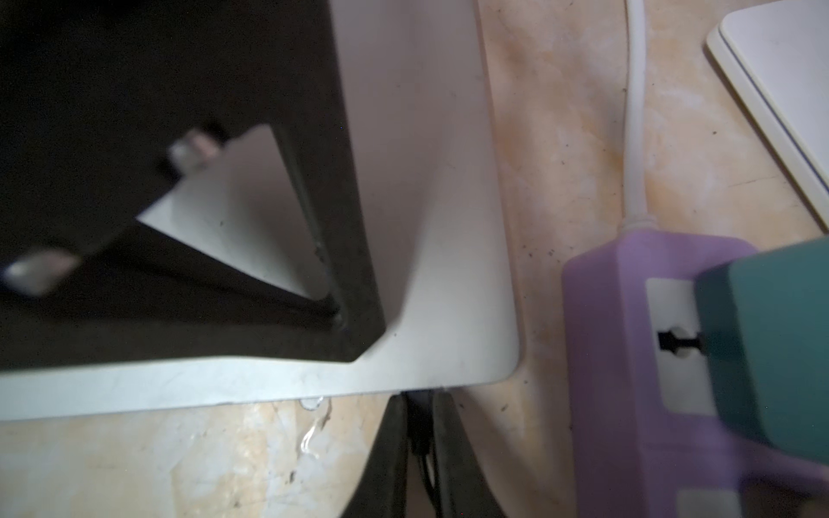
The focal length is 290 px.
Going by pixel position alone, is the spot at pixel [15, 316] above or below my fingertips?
above

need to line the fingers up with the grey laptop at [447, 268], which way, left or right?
right

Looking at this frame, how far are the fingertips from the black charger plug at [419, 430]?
0.3 cm

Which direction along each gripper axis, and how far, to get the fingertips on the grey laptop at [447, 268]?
right by 1.0 cm, up by 3.9 cm and forward by 2.6 cm

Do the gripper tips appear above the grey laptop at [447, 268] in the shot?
no

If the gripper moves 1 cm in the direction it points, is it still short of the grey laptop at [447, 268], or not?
yes

